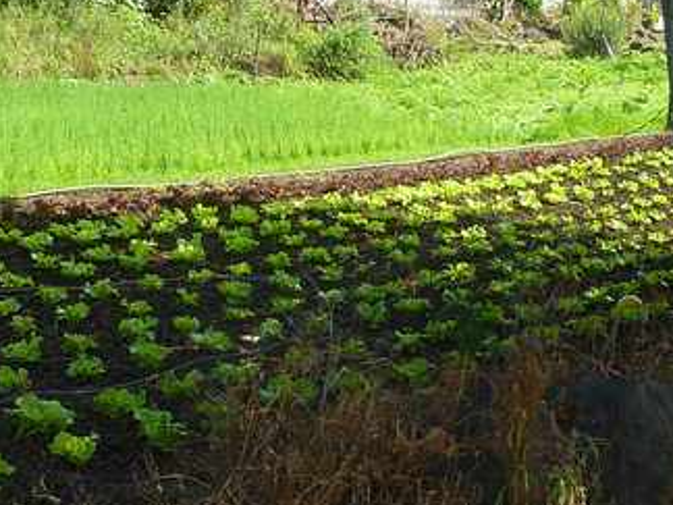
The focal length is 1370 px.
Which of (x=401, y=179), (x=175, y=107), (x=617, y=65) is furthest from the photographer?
(x=617, y=65)

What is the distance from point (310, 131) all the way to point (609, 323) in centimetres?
568

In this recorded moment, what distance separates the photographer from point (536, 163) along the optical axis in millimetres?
11411

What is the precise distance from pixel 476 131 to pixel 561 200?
336 cm

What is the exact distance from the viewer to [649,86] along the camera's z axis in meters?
18.6

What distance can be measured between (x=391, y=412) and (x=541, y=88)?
14.3 meters

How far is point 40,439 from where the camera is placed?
4605mm

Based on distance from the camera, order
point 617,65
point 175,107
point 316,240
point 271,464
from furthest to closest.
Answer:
point 617,65 → point 175,107 → point 316,240 → point 271,464

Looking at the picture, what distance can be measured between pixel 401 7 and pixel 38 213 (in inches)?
761

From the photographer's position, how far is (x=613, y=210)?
9.62 metres

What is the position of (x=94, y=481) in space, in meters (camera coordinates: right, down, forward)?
(-0.78, 0.73, 4.35)

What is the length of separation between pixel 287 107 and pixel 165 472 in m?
9.19

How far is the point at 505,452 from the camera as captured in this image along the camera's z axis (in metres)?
3.86

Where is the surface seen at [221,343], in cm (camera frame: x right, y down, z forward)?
(-47, 37, 558)

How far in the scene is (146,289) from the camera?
6560 mm

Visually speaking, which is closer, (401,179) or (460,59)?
(401,179)

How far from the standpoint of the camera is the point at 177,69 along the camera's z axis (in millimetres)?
17229

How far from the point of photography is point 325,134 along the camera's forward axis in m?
11.9

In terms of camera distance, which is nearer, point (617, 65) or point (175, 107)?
point (175, 107)

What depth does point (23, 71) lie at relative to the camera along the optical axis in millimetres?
15470

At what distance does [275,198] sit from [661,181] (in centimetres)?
350

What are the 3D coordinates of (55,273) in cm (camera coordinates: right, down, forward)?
(-141, 10, 679)

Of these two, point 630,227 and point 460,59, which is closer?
point 630,227
